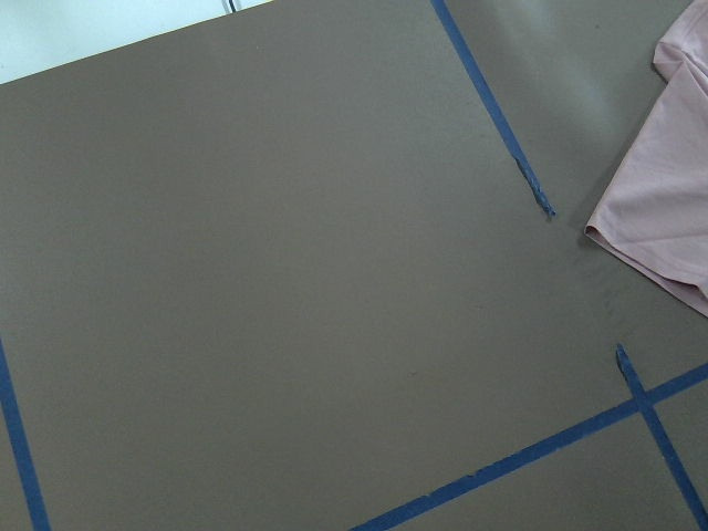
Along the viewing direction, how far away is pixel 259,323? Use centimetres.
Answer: ~36.4 centimetres
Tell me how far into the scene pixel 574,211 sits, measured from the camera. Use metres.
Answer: ~0.398 metres
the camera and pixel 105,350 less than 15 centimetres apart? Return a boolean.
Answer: False
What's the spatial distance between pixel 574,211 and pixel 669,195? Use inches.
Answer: ~3.2 inches
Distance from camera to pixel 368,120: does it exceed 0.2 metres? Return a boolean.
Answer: True
